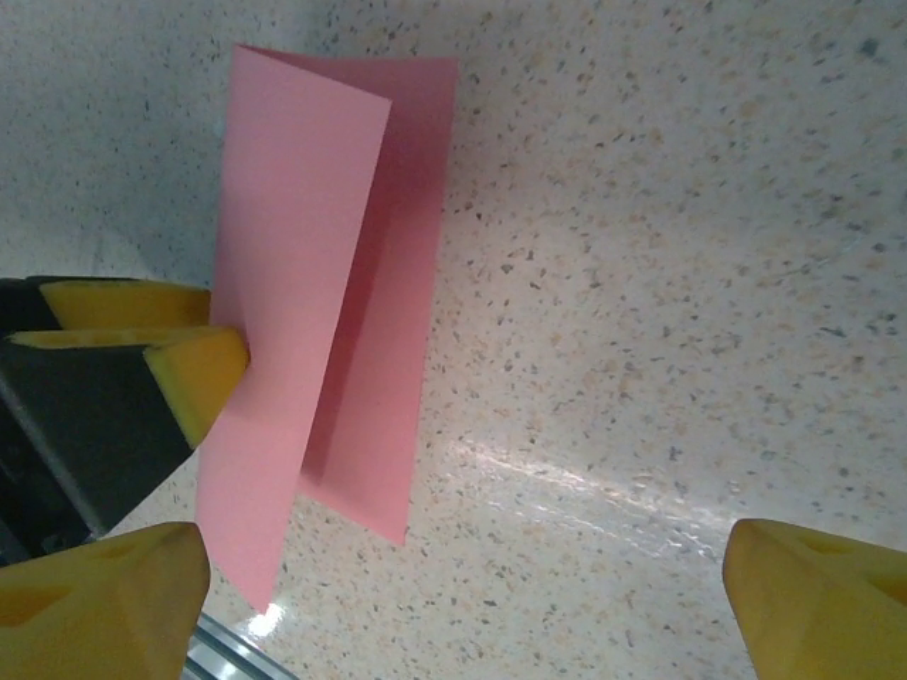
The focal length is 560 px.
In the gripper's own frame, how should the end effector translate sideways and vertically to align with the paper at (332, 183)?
Aligning the claw with the paper at (332, 183) in the gripper frame takes 3.7 centimetres left and 4.4 centimetres up.
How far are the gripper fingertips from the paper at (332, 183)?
The straight-line distance between the gripper tips and the paper is 11.0 centimetres.
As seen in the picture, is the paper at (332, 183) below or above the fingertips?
In the picture, the paper at (332, 183) is above the fingertips.
